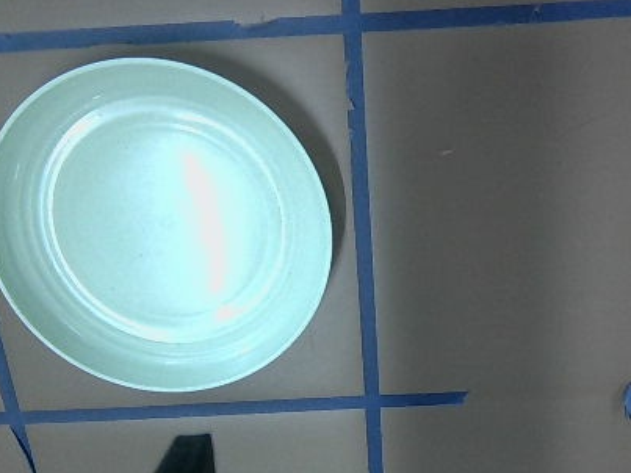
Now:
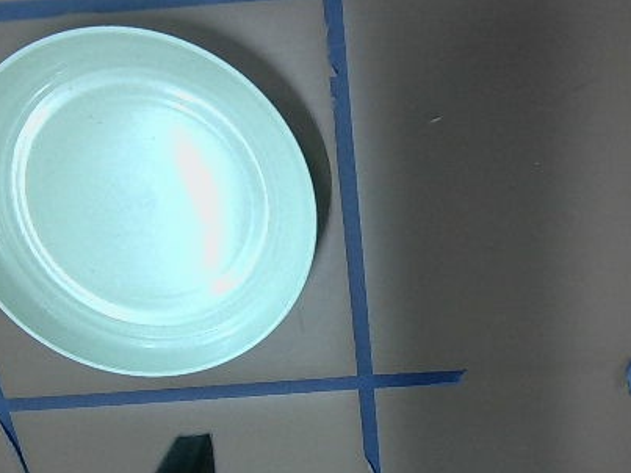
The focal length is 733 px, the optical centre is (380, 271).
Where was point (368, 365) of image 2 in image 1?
[375, 385]
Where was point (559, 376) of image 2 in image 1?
[559, 399]
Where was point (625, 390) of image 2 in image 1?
[622, 414]
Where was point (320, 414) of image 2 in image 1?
[327, 432]
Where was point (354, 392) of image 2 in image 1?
[361, 411]
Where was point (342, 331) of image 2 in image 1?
[351, 351]
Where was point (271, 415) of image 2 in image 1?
[280, 432]
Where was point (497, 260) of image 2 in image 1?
[501, 287]
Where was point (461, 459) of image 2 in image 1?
out of view
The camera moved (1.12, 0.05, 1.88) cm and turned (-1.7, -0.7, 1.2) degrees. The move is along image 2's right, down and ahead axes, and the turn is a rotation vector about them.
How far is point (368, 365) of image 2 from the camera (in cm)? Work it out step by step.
Same point in image 1: (375, 385)
Lens distortion: small
With the camera's turn undone = (375, 385) rotated by (1.7, 0.7, -1.2) degrees = (386, 363)
Shift in x = 386 − 368 = 18 px
Pixels from centre = 386 − 380 = 6 px
Depth = (focal length × move right − pixels from centre × move ahead) ÷ shift = (733 × 1.12 − 6 × 1.88) ÷ 18 = (820.96 − 11.28) ÷ 18 = 809.68 ÷ 18 = 45.0 cm
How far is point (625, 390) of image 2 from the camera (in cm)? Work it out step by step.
Same point in image 1: (622, 414)
Lens distortion: small
With the camera's turn undone = (622, 414) rotated by (1.7, 0.7, -1.2) degrees = (633, 387)
Shift in x = 633 − 625 = 8 px, too small to triangulate
Depth ≈ 46.6 cm
